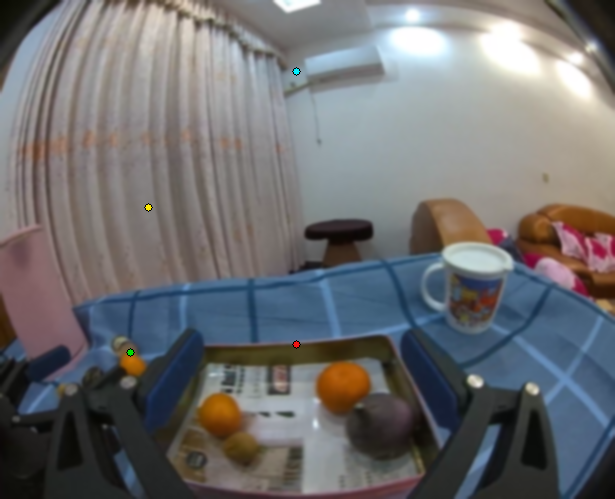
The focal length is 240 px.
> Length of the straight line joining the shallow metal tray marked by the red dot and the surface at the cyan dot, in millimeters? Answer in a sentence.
As the crow flies, the shallow metal tray marked by the red dot to the surface at the cyan dot is 2901 mm.
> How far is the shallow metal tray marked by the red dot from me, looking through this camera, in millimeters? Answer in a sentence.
The shallow metal tray marked by the red dot appears at a camera distance of 217 mm.
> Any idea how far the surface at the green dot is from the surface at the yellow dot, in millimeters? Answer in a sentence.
From the surface at the green dot to the surface at the yellow dot it is 1032 mm.
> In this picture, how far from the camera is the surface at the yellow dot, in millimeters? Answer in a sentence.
The range from the camera to the surface at the yellow dot is 1018 mm.
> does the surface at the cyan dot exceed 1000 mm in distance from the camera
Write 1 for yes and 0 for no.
1
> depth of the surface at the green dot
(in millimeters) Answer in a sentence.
The picture puts the surface at the green dot at a depth of 240 mm.
